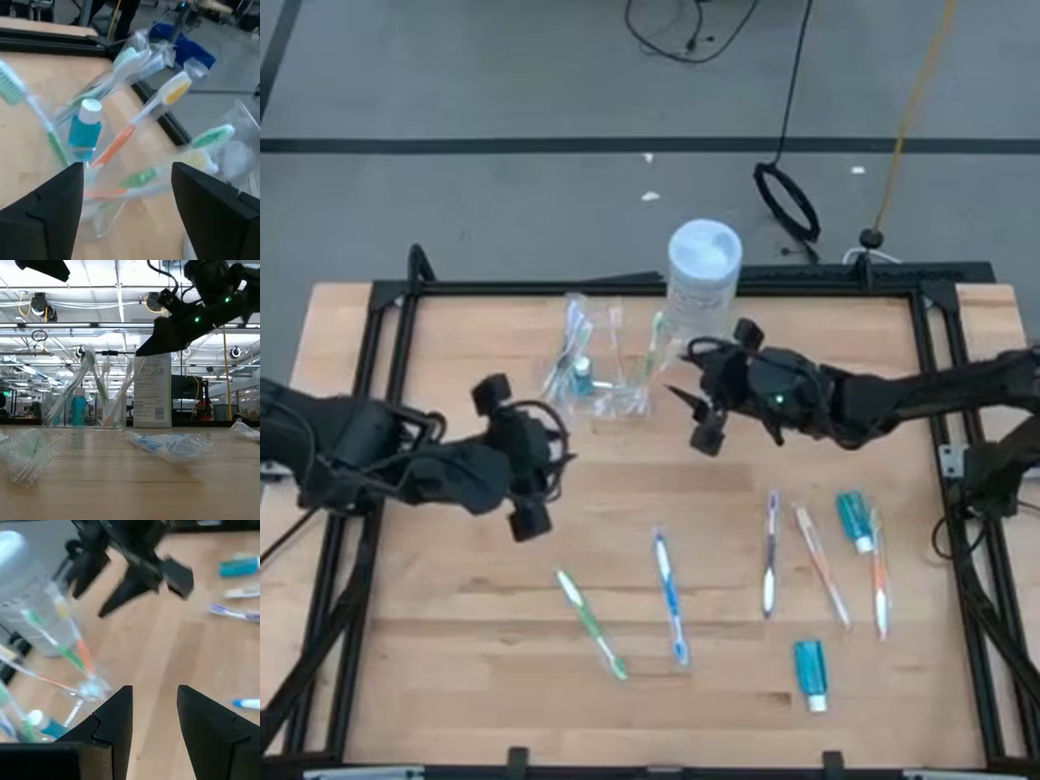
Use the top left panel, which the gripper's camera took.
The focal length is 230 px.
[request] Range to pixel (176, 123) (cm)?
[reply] 42.0 centimetres from the camera.
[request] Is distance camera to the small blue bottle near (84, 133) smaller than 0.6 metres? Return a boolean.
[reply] true
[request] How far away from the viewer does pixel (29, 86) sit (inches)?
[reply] It's 15.3 inches away.
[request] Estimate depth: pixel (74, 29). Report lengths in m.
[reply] Close to 0.617 metres.
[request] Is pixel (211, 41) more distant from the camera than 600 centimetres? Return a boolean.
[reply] false
